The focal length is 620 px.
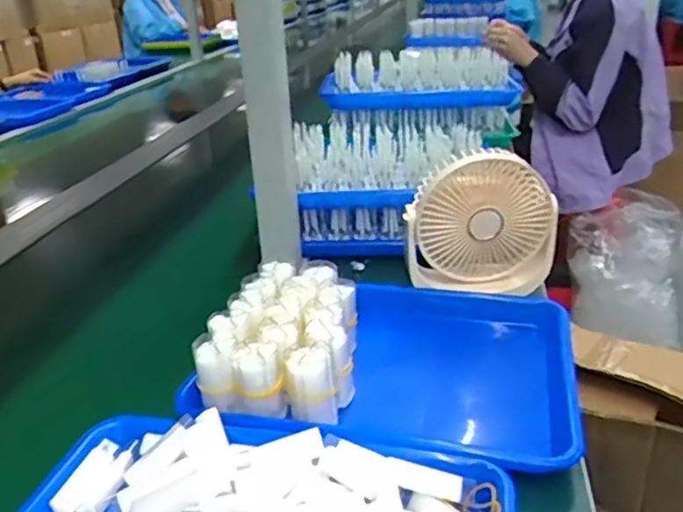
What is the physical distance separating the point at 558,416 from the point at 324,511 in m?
0.214

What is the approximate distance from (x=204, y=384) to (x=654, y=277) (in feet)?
4.634

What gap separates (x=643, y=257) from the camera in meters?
1.596

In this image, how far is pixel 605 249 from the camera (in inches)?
64.48

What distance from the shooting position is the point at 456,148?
81.4cm

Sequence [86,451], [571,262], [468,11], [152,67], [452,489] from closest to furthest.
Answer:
1. [452,489]
2. [86,451]
3. [571,262]
4. [468,11]
5. [152,67]

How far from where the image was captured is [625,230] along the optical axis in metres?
1.623

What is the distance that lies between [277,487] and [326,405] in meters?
0.087

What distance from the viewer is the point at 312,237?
826 millimetres

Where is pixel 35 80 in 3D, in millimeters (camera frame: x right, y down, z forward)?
(-988, -568, 2012)

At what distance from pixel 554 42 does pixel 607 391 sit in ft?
2.918

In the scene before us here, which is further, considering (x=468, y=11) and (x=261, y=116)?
(x=468, y=11)

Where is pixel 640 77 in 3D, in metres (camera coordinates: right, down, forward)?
(0.645, -0.386, 1.345)

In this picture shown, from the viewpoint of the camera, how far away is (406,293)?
670 millimetres

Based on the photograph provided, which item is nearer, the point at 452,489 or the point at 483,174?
the point at 452,489

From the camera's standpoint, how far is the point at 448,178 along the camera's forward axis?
2.091ft

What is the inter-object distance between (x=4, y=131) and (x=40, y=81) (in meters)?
0.580

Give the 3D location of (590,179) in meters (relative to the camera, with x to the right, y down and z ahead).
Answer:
(0.648, -0.200, 1.623)

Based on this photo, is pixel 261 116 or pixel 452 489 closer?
pixel 452 489

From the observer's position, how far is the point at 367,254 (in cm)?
78.8

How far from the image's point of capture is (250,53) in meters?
0.649

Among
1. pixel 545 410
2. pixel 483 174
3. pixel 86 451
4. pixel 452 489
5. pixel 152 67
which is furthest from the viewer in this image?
pixel 152 67

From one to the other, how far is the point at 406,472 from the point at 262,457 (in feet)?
0.343
